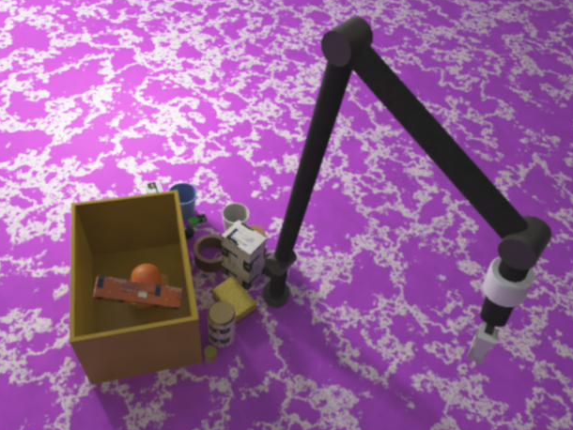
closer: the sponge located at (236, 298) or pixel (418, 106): pixel (418, 106)
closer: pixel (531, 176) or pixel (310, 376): pixel (310, 376)
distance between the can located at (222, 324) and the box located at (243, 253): 0.6 ft
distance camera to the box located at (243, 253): 4.2 ft
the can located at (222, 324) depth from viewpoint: 3.9 ft
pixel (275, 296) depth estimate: 4.5 ft
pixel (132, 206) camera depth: 4.3 ft
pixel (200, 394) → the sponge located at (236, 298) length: 0.8 ft
